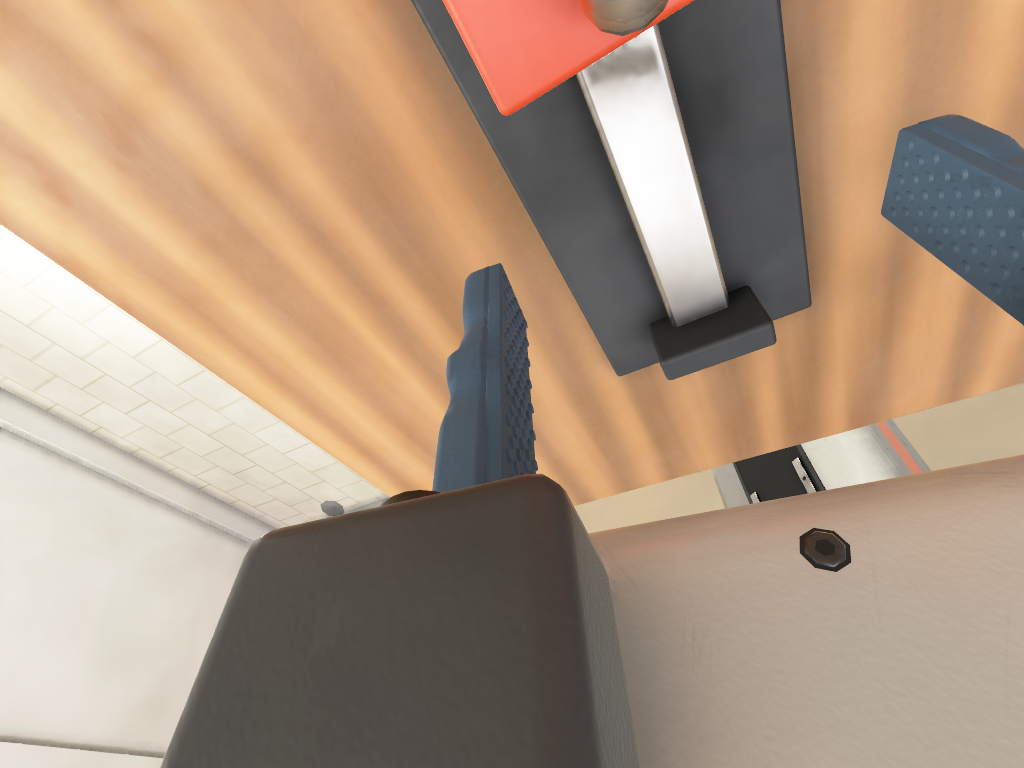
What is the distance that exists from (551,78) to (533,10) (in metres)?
0.012

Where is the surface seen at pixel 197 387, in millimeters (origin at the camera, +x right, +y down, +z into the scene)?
(-927, 10, 1352)

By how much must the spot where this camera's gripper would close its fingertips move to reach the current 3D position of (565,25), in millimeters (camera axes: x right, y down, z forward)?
(9, -43, -45)

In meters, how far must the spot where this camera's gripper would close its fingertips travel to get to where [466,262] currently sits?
0.067

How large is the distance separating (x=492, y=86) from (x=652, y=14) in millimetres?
37

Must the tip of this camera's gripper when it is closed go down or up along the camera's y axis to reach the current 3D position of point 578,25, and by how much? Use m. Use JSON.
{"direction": "up", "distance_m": 0.043}

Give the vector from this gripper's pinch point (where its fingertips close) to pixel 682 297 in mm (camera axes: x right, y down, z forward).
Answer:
(67, -8, 51)

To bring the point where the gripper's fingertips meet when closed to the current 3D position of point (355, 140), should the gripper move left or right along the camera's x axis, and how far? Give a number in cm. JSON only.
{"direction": "left", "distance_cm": 5.5}

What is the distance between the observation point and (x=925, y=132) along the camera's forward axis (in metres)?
0.100

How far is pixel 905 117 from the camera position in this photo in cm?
15.5

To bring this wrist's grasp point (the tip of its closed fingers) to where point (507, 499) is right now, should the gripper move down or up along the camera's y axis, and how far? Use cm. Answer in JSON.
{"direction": "down", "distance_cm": 3.6}

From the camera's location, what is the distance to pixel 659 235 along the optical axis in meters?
0.165

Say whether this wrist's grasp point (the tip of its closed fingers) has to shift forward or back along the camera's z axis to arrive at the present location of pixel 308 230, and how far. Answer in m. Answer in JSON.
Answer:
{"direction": "forward", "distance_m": 0.048}

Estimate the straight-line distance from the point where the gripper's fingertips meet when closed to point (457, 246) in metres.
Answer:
0.065

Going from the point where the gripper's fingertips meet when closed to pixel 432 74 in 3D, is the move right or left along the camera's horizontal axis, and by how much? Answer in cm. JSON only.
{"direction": "left", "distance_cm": 2.6}

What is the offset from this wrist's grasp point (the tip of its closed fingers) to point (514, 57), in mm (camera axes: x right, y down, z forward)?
(-1, -39, -41)

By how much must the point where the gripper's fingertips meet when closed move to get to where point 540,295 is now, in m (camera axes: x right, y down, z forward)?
(0.011, -0.013, 0.071)

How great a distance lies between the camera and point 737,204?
0.550ft

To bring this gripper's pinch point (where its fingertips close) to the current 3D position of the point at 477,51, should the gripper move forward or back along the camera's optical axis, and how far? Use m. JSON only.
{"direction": "back", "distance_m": 0.042}
